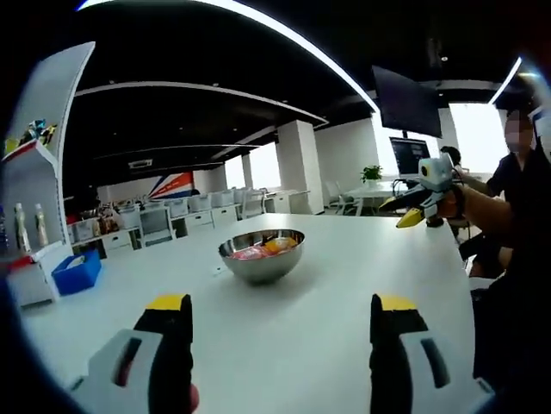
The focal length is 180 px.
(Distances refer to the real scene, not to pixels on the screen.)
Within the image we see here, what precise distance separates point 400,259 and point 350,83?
3.131 m

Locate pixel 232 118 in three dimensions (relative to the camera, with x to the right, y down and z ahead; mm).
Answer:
(-1156, -2175, 3829)

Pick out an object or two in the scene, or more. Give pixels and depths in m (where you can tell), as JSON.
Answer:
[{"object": "white table", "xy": [362, 267], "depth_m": 0.388}, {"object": "person", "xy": [516, 172]}, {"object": "steel bowl", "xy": [261, 269], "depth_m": 0.335}]

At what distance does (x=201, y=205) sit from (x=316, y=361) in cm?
248.1

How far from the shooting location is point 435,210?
0.824 feet

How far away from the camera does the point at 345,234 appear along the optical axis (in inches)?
25.71

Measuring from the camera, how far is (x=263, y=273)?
1.119 ft

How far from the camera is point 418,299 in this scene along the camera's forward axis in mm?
219

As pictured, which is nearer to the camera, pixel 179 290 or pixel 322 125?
pixel 179 290

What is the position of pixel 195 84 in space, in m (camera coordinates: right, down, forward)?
(-1.328, -1.952, 2.086)

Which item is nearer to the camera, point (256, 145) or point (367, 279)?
point (367, 279)

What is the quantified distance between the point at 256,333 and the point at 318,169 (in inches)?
189.69

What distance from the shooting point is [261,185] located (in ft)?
19.725

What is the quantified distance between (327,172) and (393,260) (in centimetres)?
506.1

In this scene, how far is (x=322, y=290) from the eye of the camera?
1.091 ft

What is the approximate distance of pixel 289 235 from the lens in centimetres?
45.4

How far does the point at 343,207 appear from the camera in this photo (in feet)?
8.815

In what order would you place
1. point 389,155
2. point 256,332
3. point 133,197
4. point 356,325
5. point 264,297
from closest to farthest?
point 356,325 < point 256,332 < point 264,297 < point 389,155 < point 133,197
